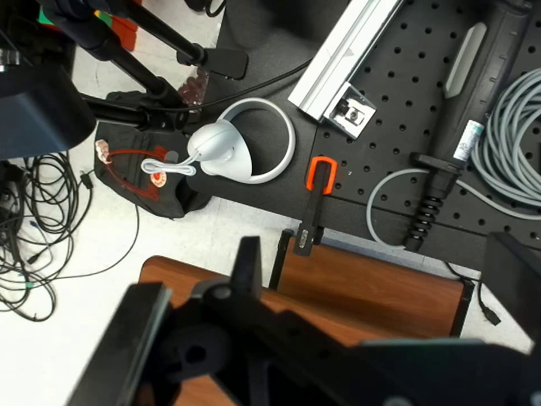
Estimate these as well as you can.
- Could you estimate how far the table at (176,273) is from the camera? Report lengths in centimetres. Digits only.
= 48
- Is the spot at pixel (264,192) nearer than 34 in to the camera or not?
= yes
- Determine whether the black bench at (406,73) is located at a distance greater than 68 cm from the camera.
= no
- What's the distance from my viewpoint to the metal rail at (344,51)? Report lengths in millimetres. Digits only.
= 441
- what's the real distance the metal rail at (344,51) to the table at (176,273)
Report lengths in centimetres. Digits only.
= 31
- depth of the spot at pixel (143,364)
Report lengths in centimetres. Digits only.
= 9
